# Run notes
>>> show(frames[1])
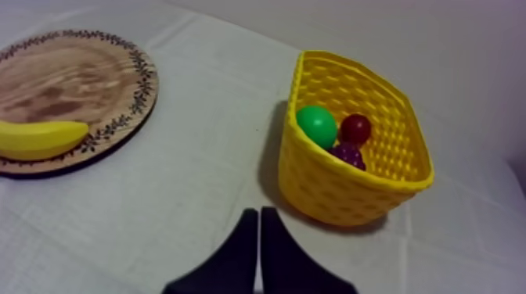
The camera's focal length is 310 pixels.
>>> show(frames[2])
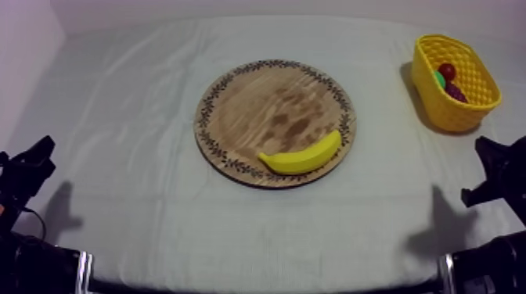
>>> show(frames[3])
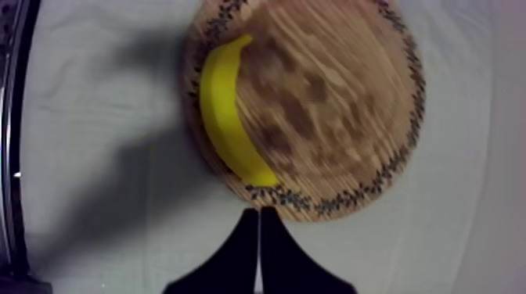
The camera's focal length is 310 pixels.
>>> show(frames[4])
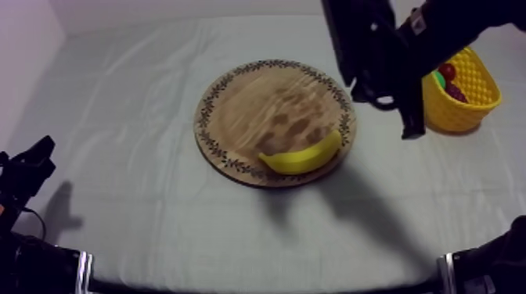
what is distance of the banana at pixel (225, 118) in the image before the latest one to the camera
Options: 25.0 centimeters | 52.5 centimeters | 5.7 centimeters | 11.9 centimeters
25.0 centimeters
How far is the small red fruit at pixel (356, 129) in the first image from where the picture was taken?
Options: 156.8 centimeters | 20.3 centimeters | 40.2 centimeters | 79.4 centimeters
40.2 centimeters
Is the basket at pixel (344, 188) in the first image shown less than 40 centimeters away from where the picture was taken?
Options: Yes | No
Yes
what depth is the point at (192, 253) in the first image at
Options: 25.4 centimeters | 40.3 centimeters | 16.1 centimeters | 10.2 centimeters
25.4 centimeters
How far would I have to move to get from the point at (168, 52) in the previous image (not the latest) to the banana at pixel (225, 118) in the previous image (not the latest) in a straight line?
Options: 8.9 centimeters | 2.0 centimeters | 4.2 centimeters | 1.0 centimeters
8.9 centimeters
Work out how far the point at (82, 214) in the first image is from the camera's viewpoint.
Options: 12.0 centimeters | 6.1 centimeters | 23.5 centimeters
23.5 centimeters
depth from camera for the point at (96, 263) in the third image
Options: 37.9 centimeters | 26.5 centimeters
26.5 centimeters
